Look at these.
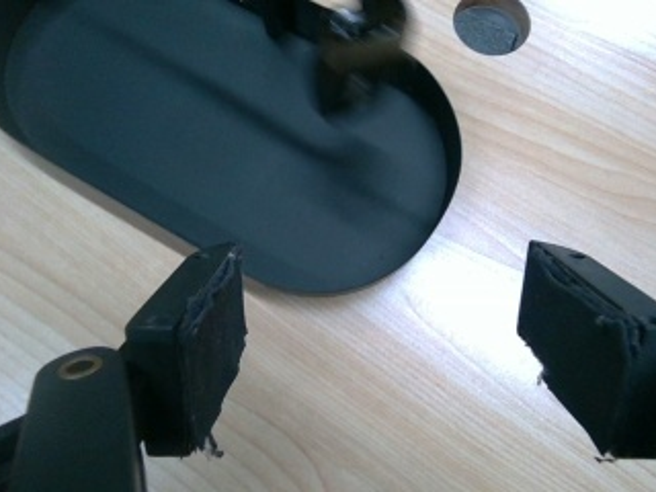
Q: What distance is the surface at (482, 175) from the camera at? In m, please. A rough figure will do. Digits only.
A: 0.26
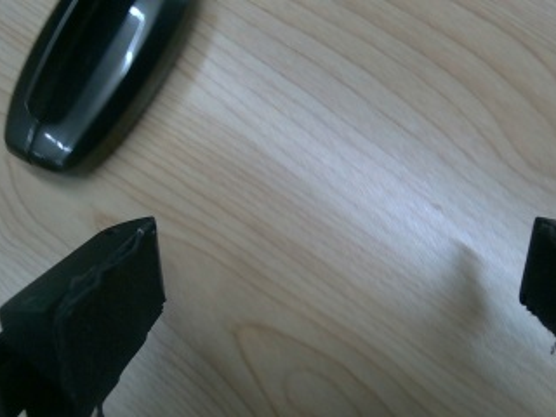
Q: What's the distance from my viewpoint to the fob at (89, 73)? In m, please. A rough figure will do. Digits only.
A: 0.12
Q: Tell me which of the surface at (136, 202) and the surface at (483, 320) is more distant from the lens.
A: surface at (136, 202)
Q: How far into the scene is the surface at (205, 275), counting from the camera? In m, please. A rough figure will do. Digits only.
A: 0.12
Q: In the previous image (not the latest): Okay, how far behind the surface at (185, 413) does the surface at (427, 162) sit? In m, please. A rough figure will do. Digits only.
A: 0.19
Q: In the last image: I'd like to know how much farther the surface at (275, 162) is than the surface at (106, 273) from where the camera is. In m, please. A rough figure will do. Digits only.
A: 0.06
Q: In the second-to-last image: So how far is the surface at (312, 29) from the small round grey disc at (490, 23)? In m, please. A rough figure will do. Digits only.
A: 0.12
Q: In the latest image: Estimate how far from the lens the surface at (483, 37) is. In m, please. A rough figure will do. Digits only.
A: 0.12
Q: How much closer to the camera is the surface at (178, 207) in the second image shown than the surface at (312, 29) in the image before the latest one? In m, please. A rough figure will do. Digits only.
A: 0.15
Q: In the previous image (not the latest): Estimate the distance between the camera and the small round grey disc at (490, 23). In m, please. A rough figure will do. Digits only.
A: 0.28
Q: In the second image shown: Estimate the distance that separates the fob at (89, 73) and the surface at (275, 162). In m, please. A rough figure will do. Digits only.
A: 0.06
